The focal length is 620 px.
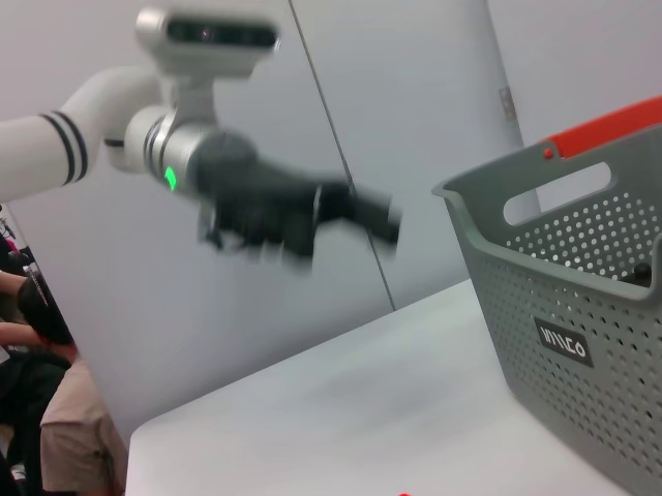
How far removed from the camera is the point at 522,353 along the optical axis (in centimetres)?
47.2

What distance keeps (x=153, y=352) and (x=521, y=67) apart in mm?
604

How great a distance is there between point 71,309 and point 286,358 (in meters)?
0.280

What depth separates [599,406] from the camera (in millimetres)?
387

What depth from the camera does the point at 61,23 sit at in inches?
28.65

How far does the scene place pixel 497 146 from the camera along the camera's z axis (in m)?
0.894

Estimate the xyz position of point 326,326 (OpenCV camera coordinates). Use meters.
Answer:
(-0.016, 0.105, 0.873)

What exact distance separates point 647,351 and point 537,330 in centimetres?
11.1

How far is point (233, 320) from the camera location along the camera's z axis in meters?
0.837

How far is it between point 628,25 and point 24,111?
0.668 metres

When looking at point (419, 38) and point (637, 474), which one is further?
point (419, 38)

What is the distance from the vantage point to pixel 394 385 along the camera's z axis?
25.69 inches

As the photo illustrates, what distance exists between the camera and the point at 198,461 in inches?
25.28

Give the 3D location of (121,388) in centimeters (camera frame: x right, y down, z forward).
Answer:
(-27.7, 17.6, 81.0)

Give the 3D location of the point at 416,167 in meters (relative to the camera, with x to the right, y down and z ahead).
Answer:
(0.110, -0.116, 0.872)

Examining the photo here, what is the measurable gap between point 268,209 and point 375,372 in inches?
11.38

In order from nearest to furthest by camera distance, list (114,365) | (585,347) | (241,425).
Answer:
(585,347)
(241,425)
(114,365)

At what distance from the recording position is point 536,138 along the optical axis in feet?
2.774

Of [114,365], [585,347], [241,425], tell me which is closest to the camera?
[585,347]

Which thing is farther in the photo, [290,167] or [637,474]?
[290,167]

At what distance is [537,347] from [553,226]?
0.592 ft

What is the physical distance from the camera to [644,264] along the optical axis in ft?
1.865
